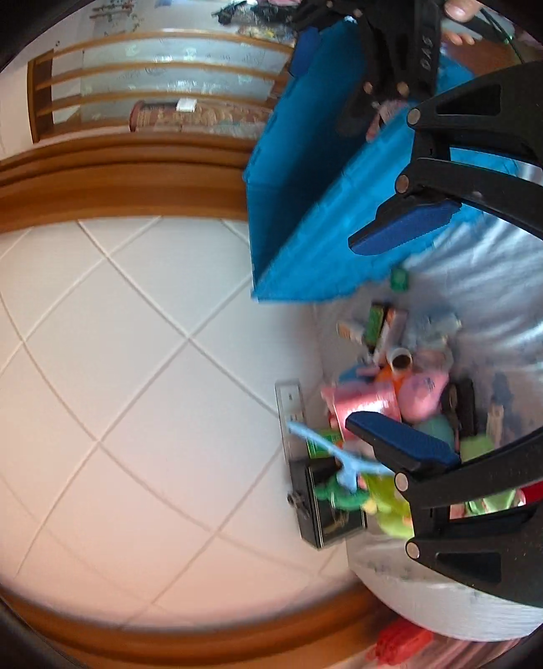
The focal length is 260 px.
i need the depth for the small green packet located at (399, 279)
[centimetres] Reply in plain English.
Close to 49.7 cm.

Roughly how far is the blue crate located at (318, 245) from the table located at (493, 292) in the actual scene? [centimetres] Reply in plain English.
Roughly 31.4 cm.

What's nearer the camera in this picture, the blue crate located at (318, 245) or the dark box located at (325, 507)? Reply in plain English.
The nearer one is the blue crate.

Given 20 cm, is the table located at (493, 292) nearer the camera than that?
no

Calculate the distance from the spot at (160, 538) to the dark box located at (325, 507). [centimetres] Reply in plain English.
Looks like 47.4 cm.

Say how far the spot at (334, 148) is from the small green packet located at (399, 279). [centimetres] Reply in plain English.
Approximately 38.4 cm.

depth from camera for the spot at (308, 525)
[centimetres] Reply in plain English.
It's 56.7 cm away.

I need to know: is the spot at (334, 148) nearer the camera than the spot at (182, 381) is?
yes

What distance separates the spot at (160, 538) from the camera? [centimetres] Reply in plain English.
48.6 cm from the camera.

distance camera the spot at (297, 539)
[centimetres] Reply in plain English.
The camera is 61.9 cm from the spot at (297, 539).

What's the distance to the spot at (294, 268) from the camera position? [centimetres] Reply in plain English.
It's 42.3 cm away.

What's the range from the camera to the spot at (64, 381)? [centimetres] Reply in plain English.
That's 52.5 cm.

